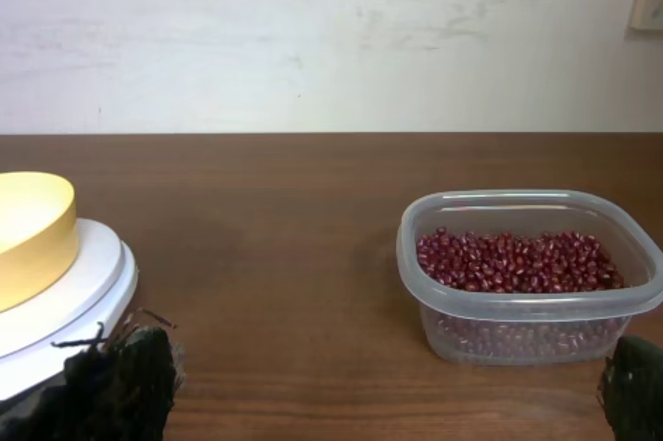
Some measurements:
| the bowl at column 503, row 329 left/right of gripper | Right. |
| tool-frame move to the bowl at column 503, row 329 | Right: 6.3 centimetres; down: 11.6 centimetres; forward: 13.8 centimetres. |
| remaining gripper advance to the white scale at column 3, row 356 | 12.4 centimetres. |
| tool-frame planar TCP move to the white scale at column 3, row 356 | Left: 22.7 centimetres; down: 12.6 centimetres. |
